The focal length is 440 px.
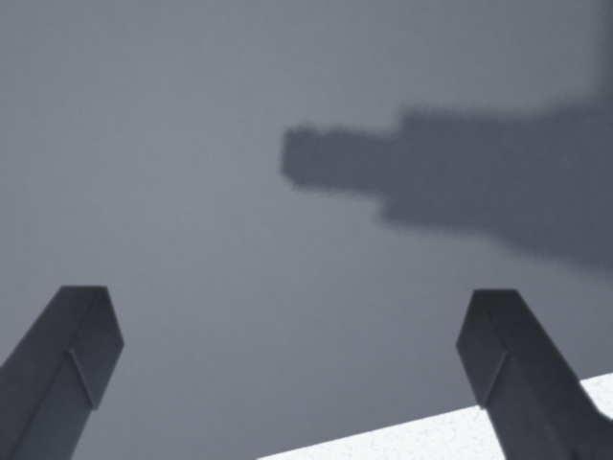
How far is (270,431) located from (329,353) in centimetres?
6.9

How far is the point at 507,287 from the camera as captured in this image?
0.212 m

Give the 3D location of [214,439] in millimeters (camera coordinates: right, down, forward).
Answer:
(-57, 129, 271)

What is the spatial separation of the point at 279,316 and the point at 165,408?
0.100 meters

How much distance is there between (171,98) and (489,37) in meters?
0.135

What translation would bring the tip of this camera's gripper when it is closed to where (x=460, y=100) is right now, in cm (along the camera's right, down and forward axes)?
(6.8, -7.6, 7.3)

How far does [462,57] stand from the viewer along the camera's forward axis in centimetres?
17.7

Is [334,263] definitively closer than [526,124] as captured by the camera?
No

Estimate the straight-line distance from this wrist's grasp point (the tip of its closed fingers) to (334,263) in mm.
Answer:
109

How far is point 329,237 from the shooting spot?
21.2cm

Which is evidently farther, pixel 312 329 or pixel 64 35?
pixel 312 329

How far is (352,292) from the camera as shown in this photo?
0.729 ft

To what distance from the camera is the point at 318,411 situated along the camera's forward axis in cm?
25.4

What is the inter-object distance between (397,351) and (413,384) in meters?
0.024

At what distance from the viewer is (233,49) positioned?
0.185 metres

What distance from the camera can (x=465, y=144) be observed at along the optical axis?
0.622 feet

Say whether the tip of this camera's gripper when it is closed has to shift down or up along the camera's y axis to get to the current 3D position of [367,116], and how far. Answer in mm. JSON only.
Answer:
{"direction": "up", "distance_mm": 71}

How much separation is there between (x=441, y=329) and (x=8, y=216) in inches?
9.06

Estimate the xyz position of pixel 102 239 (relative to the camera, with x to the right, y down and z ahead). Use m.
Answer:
(-0.105, 0.005, 0.226)

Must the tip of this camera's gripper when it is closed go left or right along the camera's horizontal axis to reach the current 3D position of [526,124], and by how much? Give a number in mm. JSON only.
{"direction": "right", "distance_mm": 96}

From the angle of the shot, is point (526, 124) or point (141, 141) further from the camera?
point (141, 141)

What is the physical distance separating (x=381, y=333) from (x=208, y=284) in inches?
3.71

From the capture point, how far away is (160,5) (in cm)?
18.1

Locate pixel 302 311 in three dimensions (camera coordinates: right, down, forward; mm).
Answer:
(-2, 43, 230)

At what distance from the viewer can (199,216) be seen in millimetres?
215
